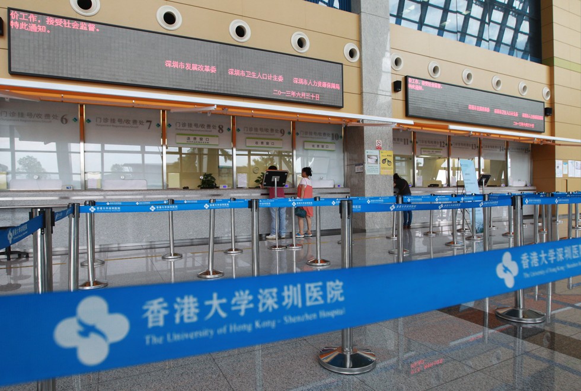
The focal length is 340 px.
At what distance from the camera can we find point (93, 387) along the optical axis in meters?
2.08

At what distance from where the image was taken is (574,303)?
3.39 meters

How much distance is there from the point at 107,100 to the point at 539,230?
1030cm

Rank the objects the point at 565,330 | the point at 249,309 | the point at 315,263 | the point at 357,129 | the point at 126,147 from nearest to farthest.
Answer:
1. the point at 249,309
2. the point at 565,330
3. the point at 315,263
4. the point at 126,147
5. the point at 357,129

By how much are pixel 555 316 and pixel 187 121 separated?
7583 millimetres

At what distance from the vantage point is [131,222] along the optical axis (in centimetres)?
674

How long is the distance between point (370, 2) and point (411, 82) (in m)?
2.41

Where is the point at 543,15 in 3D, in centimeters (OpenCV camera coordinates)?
(987, -703, 1328)

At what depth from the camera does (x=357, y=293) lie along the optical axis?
1236 millimetres

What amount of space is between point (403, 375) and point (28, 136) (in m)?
8.04

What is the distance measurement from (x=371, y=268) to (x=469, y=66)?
12.0m

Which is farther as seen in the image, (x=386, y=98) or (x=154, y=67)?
(x=386, y=98)

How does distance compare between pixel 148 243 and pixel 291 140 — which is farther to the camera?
pixel 291 140

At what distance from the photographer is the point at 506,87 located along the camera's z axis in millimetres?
11883

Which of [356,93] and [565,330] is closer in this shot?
[565,330]

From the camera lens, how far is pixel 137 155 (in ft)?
25.5

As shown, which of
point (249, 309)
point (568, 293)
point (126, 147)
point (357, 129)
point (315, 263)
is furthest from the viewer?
point (357, 129)

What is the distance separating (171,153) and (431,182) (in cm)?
839

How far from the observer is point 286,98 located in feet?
25.5

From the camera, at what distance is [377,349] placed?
2.51 meters

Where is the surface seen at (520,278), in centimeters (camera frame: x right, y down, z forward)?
(106, 38, 157)

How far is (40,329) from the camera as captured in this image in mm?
911

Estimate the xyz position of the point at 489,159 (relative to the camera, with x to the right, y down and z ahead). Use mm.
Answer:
(7551, -1384, 12914)
